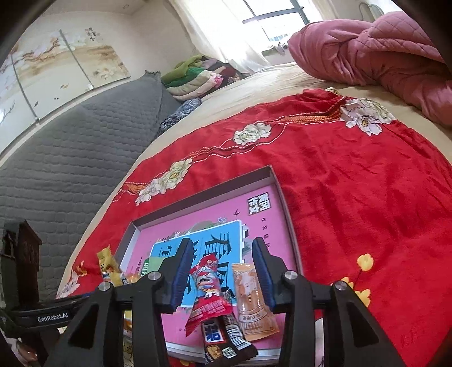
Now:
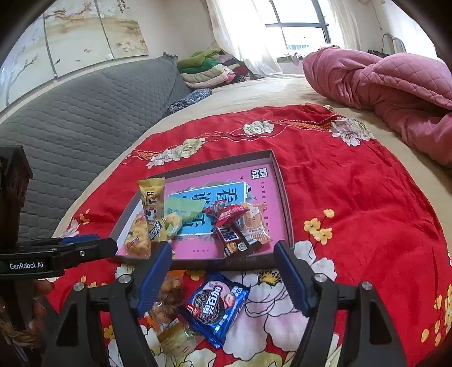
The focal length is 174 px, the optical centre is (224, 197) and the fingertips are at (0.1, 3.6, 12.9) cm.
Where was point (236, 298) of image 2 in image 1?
out of view
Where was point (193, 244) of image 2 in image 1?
[179, 320]
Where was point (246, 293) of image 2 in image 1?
out of view
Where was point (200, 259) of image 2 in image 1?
[183, 352]
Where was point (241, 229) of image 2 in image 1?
[231, 318]
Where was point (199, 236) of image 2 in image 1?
[185, 309]
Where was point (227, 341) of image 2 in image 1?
out of view
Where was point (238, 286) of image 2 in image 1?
out of view
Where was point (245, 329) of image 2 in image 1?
out of view
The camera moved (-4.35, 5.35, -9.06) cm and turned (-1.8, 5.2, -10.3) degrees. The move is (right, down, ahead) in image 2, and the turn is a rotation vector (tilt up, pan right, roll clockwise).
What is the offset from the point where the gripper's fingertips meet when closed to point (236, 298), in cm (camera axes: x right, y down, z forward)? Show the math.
Same point in image 1: out of view, so can't triangulate
Estimated depth ≈ 15.6 cm
Right of the camera ≈ 1.2 cm
Down from the camera ≈ 10.3 cm
From the fingertips = (right, down, depth) − fingertips = (1.2, 10.3, 15.6) − (0.1, 3.6, 12.9) = (1.1, 6.7, 2.7) cm
Between the fingers? no
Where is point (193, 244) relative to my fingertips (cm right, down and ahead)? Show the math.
Same point in image 1: (179, 320)
Lens distortion: too large to triangulate
Estimated depth ≈ 24.5 cm
Right of the camera ≈ -4.5 cm
Down from the camera ≈ 6.9 cm
From the fingertips = (right, down, depth) − fingertips = (-4.5, 6.9, 24.5) − (0.1, 3.6, 12.9) = (-4.6, 3.3, 11.6) cm
Between the fingers? no
